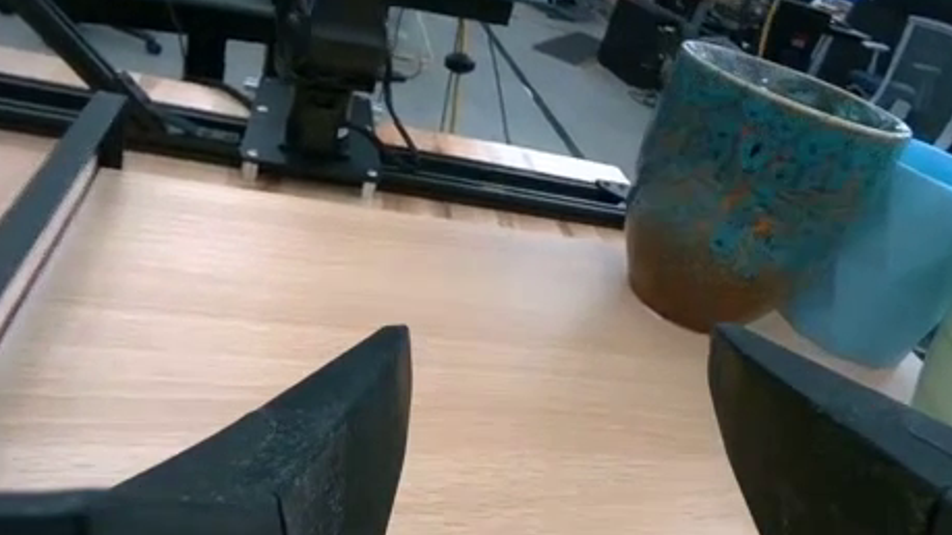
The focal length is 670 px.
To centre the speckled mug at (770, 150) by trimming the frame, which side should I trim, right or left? Left.
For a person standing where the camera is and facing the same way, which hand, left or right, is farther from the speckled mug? Left.
